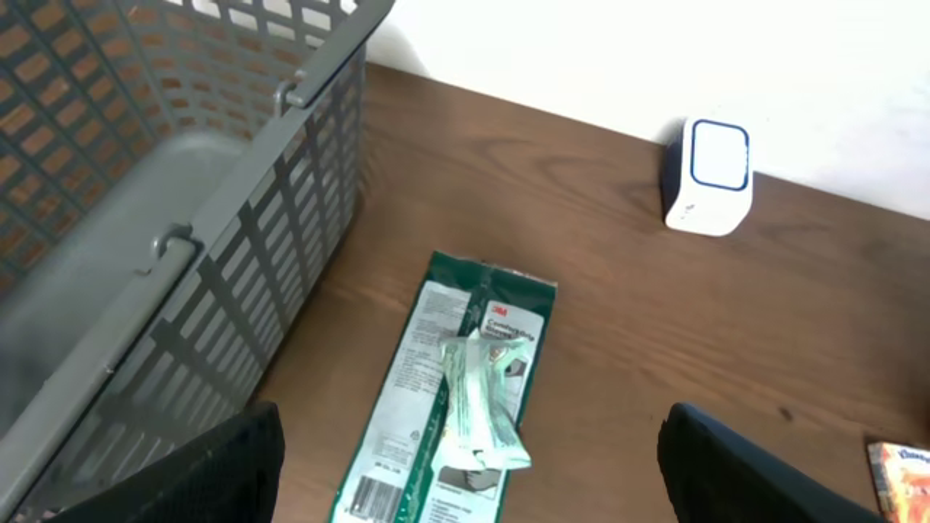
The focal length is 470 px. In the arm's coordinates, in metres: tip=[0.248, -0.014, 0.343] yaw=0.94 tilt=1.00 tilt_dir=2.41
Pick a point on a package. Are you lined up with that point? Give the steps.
Package: at (401, 488)
Spot straight below the gripper: (402, 514)
Offset right in the picture ≈ -0.001 m
Offset up in the picture ≈ 0.019 m
Picture right, in the arm's axes = (cos(yaw), sin(yaw)) = (cos(0.94), sin(0.94)) = (0.590, 0.808)
Picture up, in the arm's axes = (-sin(yaw), cos(yaw)) = (-0.808, 0.590)
Move = offset right * picture right + offset up * picture up = -0.001 * (0.590, 0.808) + 0.019 * (-0.808, 0.590) = (-0.016, 0.010) m
Goal = tip + move = (0.248, -0.014) + (-0.016, 0.010) = (0.232, -0.004) m
Distance to move = sqrt((-0.016)^2 + 0.010^2) = 0.019 m
Lined up (within 0.02 m)? 0.019 < 0.02, so yes
